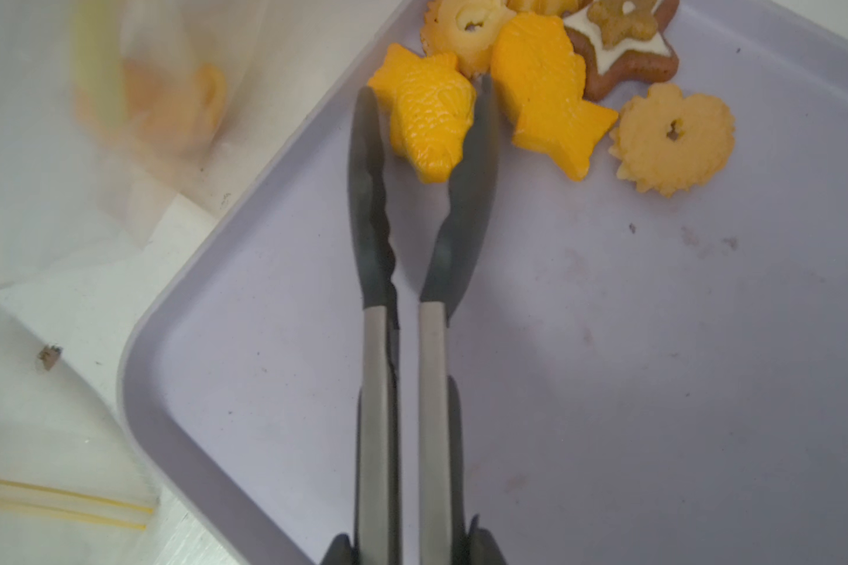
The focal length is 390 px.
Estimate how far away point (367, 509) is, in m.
0.078
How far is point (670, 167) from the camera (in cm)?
14.4
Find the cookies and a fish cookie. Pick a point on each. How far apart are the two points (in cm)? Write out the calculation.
Cookies: pixel (557, 58), depth ≈ 14.6 cm
Fish cookie: pixel (428, 125), depth ≈ 14.0 cm
Gap across the image ≈ 5.5 cm
Depth gap = 14.6 - 14.0 = 0.6 cm
Total distance = sqrt(gap across the image^2 + depth gap^2) = sqrt(5.5^2 + 0.6^2) = 5.5 cm
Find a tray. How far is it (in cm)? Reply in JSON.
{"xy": [648, 454], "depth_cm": 13.7}
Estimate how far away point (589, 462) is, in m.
0.138
